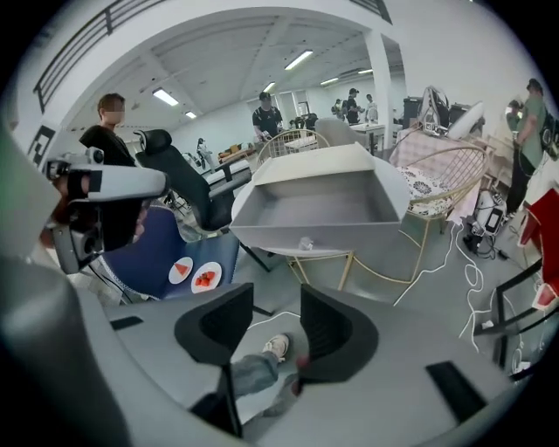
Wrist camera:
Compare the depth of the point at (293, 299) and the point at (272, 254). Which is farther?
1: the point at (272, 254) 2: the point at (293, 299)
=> 1
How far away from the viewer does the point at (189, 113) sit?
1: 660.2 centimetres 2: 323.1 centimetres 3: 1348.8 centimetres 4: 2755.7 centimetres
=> 2
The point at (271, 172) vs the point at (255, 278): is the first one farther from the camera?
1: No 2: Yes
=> 1
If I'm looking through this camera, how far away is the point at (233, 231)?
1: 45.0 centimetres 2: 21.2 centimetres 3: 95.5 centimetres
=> 2
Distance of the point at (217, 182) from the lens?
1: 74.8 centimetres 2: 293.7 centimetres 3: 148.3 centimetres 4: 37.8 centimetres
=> 3
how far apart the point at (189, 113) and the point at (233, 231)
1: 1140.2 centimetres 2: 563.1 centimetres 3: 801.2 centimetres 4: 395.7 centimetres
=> 2
